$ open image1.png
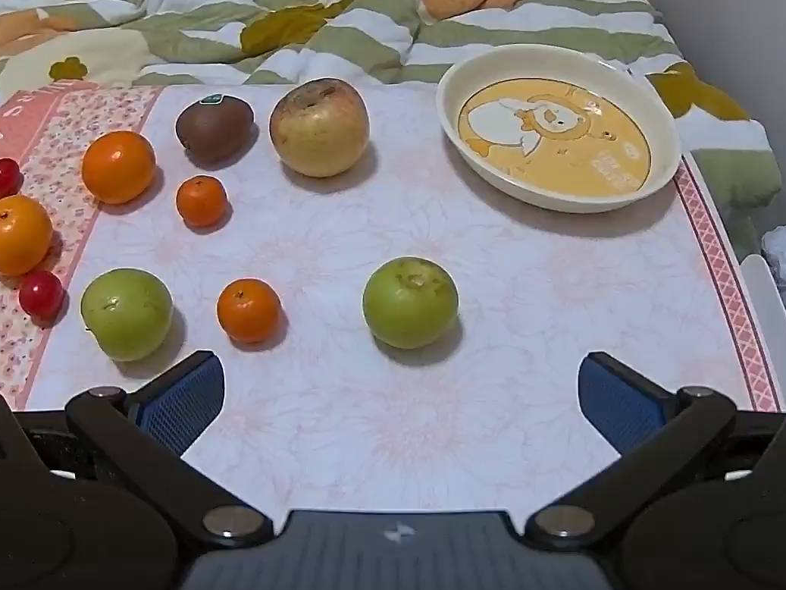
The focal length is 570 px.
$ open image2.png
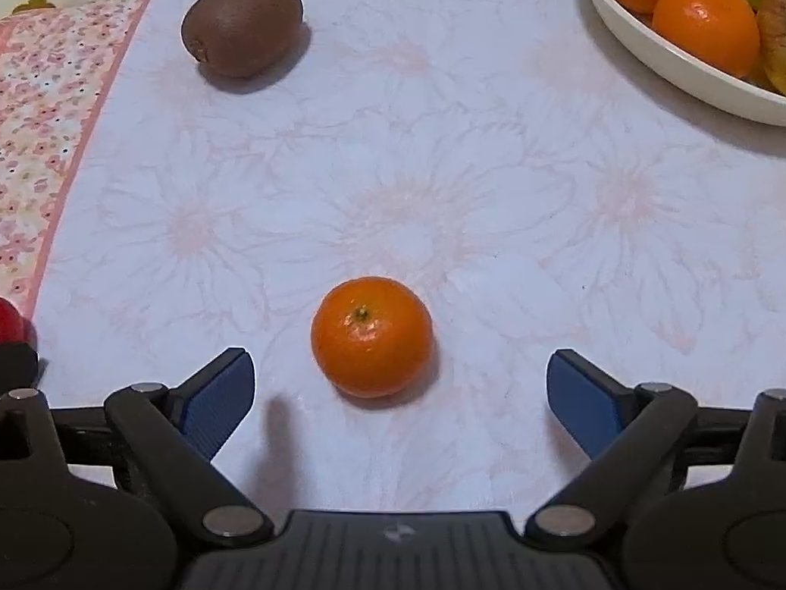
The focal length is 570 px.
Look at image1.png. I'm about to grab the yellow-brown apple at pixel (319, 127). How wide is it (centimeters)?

About 6.9 cm across.

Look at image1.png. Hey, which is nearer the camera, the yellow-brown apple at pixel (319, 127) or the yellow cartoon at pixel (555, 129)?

The yellow-brown apple.

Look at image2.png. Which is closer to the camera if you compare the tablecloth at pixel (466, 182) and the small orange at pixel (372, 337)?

The closer one is the small orange.

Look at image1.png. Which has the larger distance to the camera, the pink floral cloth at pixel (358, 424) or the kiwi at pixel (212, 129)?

My answer is the kiwi.

